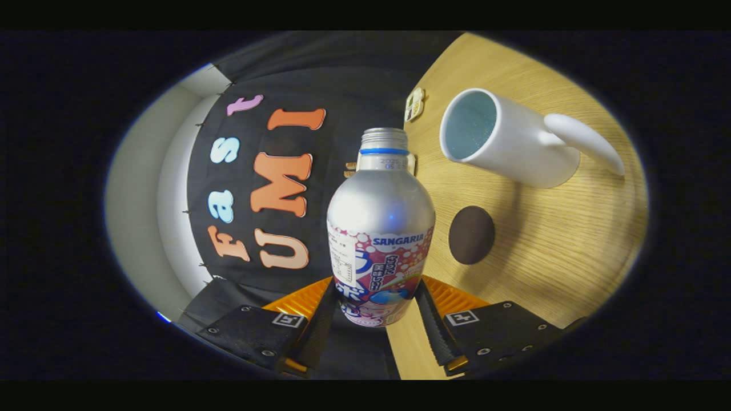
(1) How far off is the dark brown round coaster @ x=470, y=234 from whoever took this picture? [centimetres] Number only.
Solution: 22.9
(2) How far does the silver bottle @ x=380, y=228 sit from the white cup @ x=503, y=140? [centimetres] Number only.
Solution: 8.9
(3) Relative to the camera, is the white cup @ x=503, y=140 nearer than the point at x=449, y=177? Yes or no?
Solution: yes
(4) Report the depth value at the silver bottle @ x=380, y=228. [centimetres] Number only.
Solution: 8.8
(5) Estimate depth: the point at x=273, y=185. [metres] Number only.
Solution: 0.829
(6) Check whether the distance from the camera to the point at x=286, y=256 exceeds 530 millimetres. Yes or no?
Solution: yes
